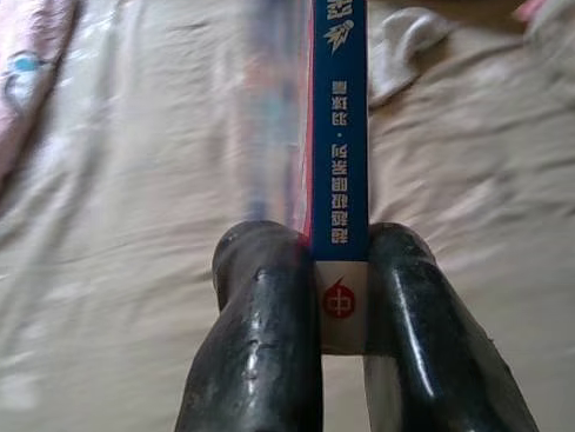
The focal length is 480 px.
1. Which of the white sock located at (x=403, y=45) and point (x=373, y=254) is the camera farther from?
The white sock located at (x=403, y=45).
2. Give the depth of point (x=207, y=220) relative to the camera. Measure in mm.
495 mm.
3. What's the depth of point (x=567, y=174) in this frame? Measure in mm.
458 mm.
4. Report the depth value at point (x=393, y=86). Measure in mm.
575 mm.
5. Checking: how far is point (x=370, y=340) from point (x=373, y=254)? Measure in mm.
15 mm.
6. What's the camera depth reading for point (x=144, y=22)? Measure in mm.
796 mm.
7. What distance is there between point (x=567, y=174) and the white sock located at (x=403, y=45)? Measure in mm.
267 mm.
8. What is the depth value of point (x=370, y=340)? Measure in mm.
82 mm.
